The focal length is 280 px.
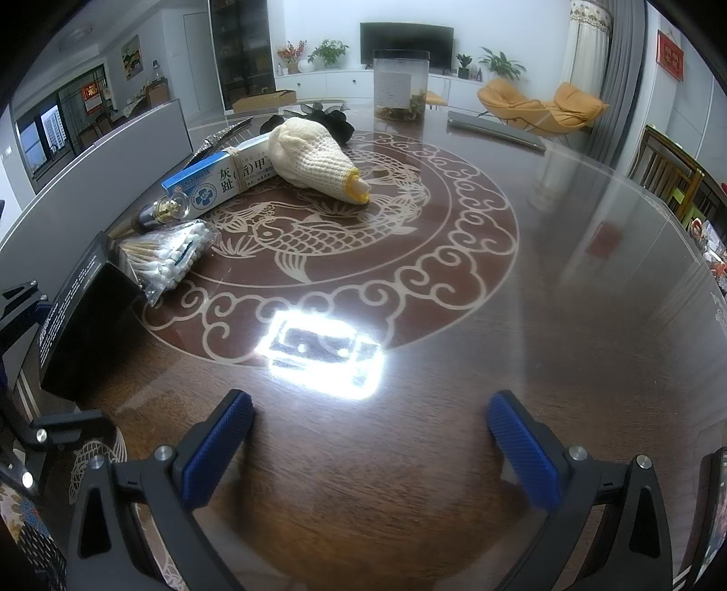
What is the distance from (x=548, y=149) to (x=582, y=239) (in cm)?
27.8

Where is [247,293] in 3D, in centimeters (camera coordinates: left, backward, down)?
(7.0, -15.3, -1.1)

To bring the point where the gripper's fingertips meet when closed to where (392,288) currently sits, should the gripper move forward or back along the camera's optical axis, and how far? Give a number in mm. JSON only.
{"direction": "forward", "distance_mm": 25}

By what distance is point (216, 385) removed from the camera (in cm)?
12.0

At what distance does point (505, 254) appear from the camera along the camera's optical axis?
0.17 metres

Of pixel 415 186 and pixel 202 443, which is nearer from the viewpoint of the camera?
pixel 202 443

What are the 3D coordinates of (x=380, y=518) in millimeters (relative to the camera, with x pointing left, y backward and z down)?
(-5, -87, 80)

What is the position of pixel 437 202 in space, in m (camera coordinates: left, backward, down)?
(-0.055, -0.207, -0.087)

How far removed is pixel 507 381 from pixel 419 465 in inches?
2.29

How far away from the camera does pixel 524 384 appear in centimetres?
11.9

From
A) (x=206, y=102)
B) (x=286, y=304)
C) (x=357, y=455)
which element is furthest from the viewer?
(x=206, y=102)

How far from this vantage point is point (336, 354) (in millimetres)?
130

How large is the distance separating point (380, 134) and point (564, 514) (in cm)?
38.7

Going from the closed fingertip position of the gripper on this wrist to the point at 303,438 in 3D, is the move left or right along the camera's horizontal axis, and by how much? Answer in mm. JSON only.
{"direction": "left", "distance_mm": 28}

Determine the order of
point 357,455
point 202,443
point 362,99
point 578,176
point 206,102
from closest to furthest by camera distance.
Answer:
point 202,443 < point 357,455 < point 578,176 < point 362,99 < point 206,102

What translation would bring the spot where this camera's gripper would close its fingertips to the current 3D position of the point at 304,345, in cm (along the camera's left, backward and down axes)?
(3.2, -0.4, -2.1)

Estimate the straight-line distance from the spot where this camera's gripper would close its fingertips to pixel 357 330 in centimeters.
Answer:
3.0

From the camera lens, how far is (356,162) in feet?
0.82

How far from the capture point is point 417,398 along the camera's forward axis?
117 millimetres

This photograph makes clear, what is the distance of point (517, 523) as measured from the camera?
0.08 metres

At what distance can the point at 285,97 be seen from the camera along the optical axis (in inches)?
82.04

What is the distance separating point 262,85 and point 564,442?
3.62 metres

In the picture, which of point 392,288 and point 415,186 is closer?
point 392,288

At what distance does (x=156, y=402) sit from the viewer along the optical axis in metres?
0.11

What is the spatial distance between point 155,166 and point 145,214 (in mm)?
202

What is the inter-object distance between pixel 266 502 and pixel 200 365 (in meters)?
0.08

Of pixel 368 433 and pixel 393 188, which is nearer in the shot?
pixel 368 433
